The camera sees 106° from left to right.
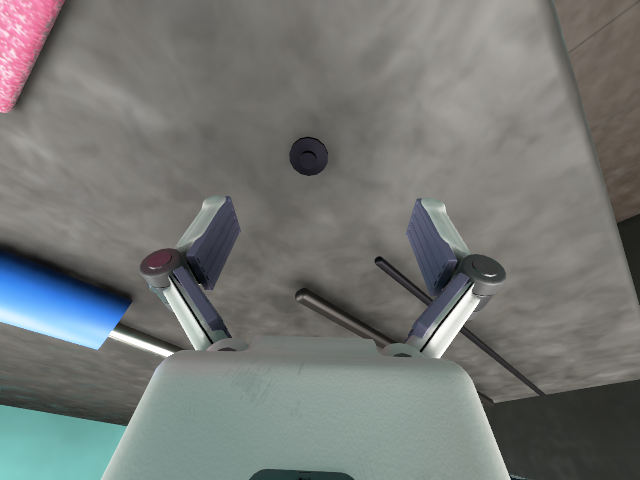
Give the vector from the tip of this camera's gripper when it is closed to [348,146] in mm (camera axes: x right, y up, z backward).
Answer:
(19, 51, -34)

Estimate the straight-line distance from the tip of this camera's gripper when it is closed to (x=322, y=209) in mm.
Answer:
72

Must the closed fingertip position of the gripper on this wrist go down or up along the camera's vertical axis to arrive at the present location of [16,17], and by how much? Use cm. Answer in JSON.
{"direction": "up", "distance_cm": 9.7}

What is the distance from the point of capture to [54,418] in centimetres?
120.1

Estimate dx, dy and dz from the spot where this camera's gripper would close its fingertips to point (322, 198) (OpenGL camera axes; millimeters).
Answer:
(1, 20, -64)

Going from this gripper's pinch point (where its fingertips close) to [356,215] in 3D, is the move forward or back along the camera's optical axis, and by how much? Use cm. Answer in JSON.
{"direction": "forward", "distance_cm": 7.4}

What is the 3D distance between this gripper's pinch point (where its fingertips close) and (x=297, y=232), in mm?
93

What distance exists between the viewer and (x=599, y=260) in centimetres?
23.7

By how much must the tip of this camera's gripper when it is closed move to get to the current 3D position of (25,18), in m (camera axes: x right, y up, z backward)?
(-0.149, 0.097, 0.013)

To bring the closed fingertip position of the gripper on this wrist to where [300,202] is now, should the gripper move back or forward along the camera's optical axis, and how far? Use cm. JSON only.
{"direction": "forward", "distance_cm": 6.7}

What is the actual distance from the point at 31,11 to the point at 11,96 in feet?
0.196

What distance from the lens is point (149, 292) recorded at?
0.985ft

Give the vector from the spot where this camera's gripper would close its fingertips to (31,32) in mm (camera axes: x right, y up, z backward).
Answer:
(-151, 93, 9)

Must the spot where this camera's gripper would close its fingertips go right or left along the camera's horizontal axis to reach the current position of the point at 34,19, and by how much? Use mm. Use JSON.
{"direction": "left", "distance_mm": 145}

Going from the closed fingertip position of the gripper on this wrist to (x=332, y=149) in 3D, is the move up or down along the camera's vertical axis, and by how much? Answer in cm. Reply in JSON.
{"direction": "up", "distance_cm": 5.0}

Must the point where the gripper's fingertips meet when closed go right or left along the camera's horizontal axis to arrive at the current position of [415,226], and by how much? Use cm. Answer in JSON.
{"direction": "right", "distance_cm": 4.8}

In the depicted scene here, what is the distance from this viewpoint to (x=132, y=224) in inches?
8.90

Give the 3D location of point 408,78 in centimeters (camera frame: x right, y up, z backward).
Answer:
(5.2, 9.4, -14.2)
